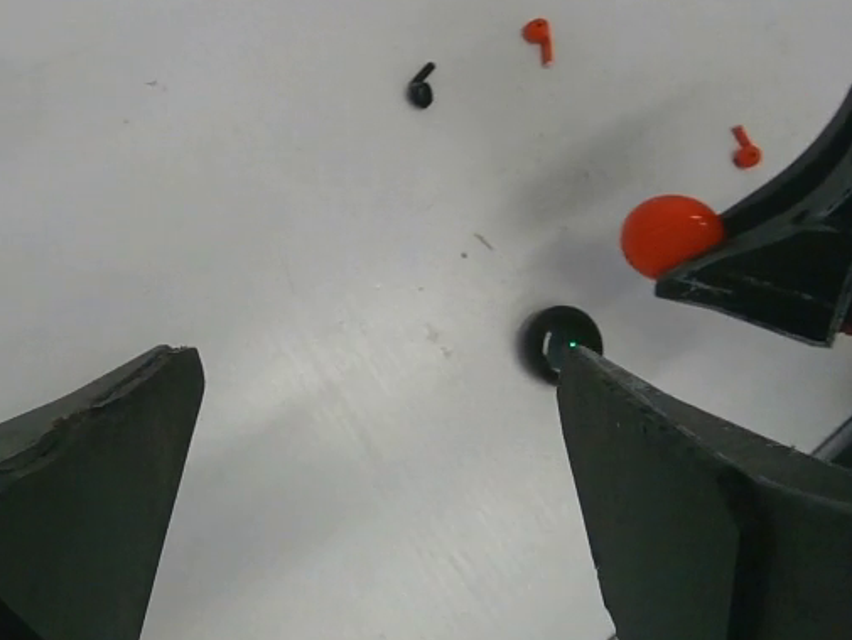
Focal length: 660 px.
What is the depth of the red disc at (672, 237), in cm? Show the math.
True size ≈ 3.4 cm
Endpoints: (652, 199), (685, 260)
Apparent size = √((685 − 652)² + (260 − 199)²) = 69 px
Depth = focal length × true size / apparent size = 660 × 3.4 / 69 = 32.5 cm
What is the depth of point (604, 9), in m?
0.467
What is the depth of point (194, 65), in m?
0.386
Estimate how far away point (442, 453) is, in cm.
37.6
